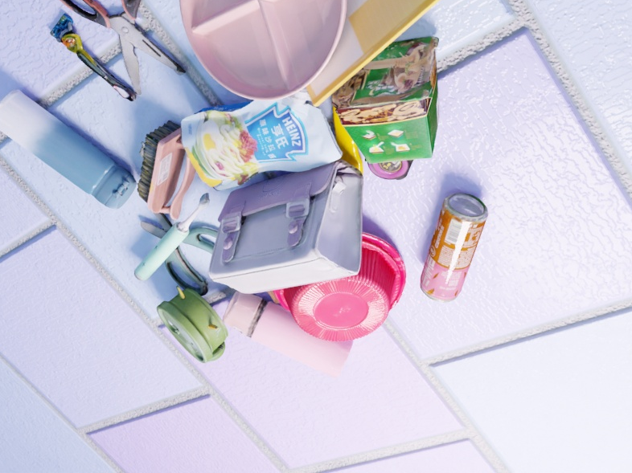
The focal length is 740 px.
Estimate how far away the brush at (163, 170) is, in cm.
103.4
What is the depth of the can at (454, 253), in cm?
96.0
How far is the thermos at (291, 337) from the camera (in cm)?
114.3
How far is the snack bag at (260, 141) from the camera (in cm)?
90.6
